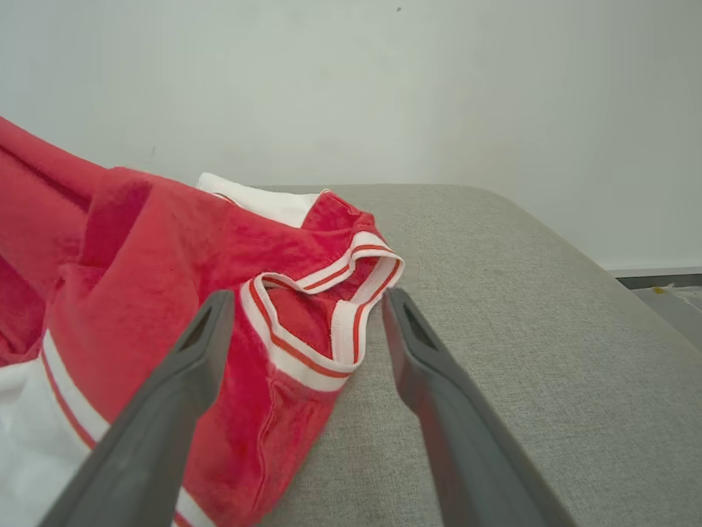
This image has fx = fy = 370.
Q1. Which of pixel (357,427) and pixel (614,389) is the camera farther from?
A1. pixel (614,389)

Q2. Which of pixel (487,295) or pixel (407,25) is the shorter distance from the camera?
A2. pixel (487,295)

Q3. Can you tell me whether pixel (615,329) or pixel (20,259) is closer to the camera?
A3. pixel (20,259)

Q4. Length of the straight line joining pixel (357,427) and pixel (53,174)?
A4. ~23.2 cm

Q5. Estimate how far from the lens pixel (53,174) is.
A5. ~21.0 cm

